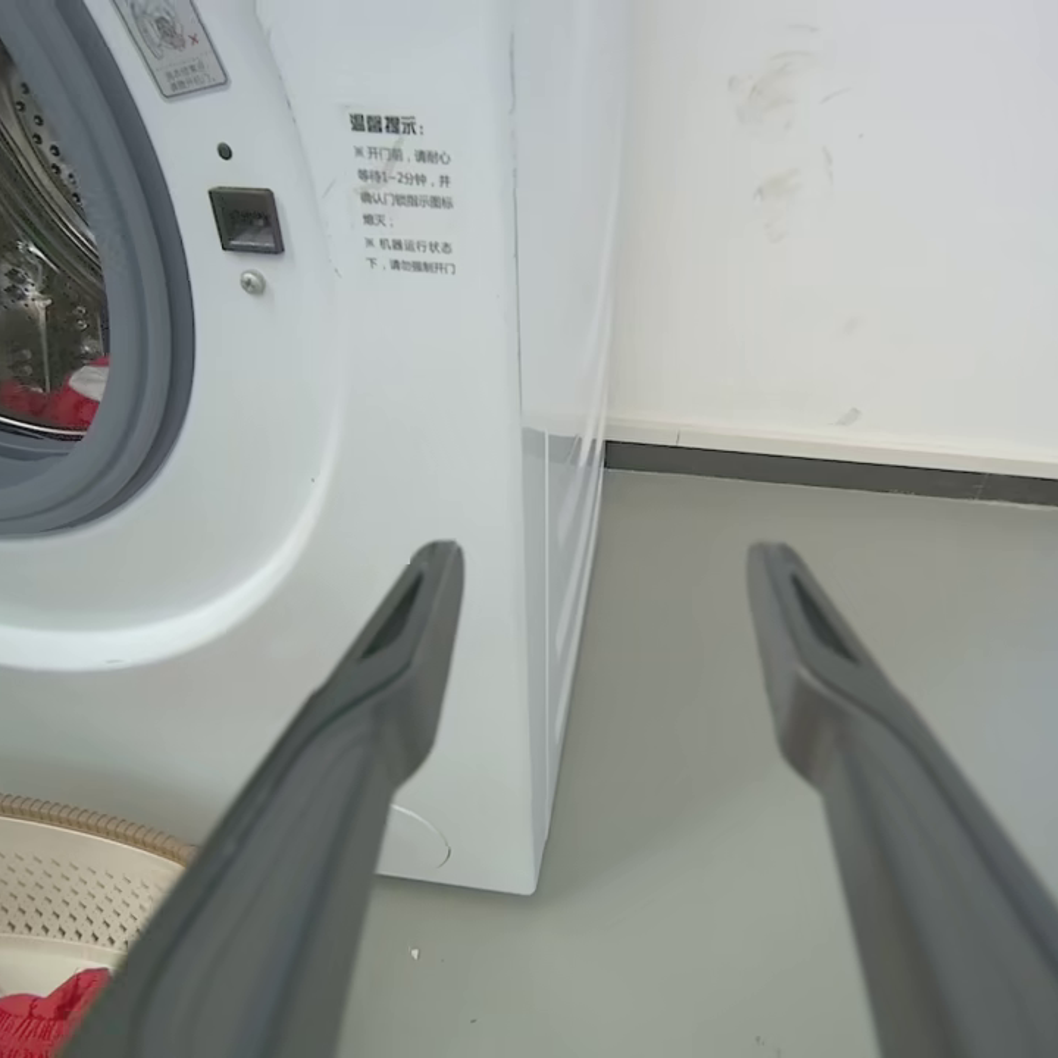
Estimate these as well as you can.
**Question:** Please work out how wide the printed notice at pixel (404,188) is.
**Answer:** approx. 3.5 cm

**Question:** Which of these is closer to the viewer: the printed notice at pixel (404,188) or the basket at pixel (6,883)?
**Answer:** the printed notice

